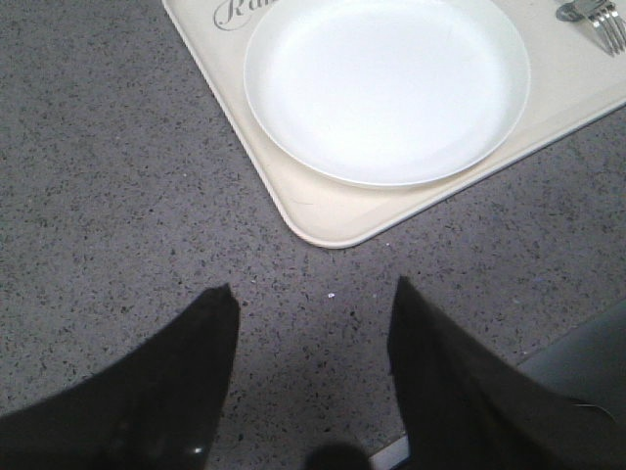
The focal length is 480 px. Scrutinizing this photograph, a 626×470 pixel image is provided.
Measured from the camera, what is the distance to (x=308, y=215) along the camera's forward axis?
0.953 feet

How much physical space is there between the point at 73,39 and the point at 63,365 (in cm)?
24.5

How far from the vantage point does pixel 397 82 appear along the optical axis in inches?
13.02

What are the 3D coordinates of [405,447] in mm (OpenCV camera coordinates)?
(44, 112, 231)

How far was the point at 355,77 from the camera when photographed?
1.097 ft

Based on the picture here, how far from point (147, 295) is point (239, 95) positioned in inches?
5.82

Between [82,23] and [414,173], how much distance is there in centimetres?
28.3

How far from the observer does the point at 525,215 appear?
284mm

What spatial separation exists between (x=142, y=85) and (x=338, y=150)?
0.152 meters

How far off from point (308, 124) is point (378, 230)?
90 mm

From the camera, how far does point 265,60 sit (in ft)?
1.101

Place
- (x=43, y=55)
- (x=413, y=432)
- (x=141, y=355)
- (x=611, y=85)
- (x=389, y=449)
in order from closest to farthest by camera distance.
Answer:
(x=141, y=355) → (x=413, y=432) → (x=389, y=449) → (x=611, y=85) → (x=43, y=55)

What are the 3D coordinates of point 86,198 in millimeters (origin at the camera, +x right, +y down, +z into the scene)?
(-144, -9, 306)

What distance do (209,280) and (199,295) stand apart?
0.033 feet

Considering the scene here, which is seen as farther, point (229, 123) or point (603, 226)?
point (229, 123)

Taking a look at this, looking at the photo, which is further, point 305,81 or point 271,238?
point 305,81

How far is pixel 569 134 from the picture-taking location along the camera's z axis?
307 millimetres

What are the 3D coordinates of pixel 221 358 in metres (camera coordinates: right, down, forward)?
(-0.021, 0.034, 0.112)

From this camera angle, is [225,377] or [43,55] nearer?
[225,377]

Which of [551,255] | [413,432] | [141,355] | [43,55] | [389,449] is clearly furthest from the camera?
[43,55]

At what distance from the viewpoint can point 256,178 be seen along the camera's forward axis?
306 millimetres

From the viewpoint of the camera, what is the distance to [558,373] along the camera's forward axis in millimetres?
244

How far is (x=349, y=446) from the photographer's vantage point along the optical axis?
235mm
